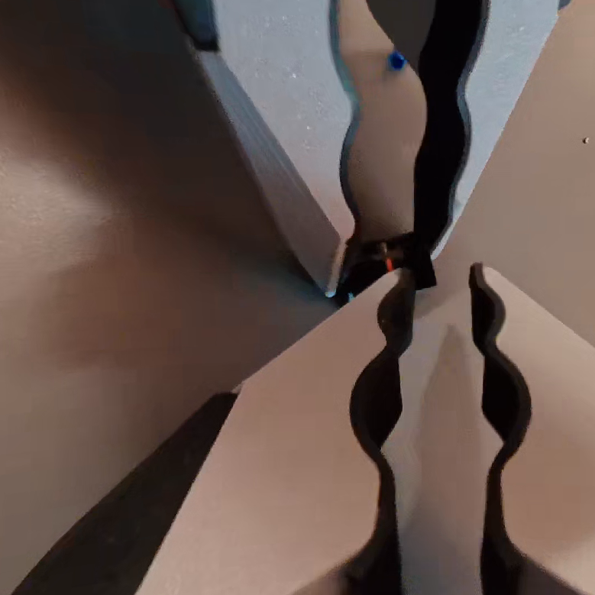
(1) Estimate how far from the lens pixel <333, 520> is. Use meters. Tell me briefly.
Solution: Pixel <333, 520> sits about 0.07 m away.
(2) How far apart are pixel <272, 12> and pixel <412, 263> in real space, point to point? Use meters. Tell me briefly.
Solution: Around 0.07 m.
(3) Is pixel <527, 163> farther from the camera than pixel <48, 543>?
Solution: yes
